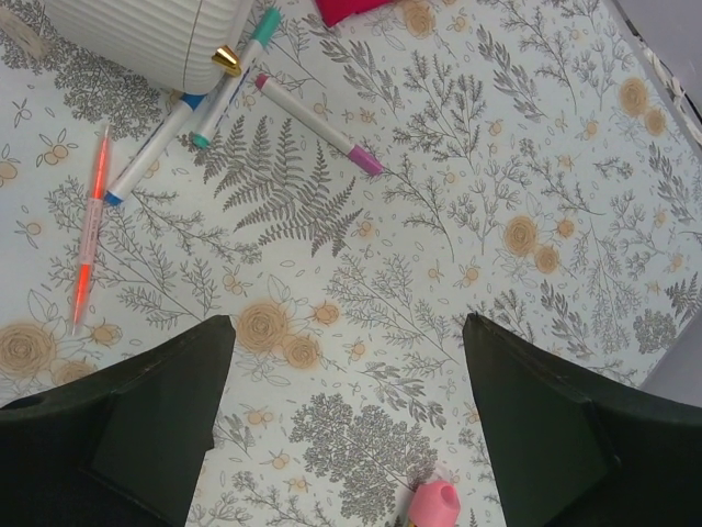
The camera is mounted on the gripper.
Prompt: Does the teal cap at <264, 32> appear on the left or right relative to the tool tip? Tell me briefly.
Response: The teal cap at <264, 32>? left.

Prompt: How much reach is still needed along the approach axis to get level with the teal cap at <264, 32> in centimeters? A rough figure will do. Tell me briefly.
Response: 27 cm along the approach axis.

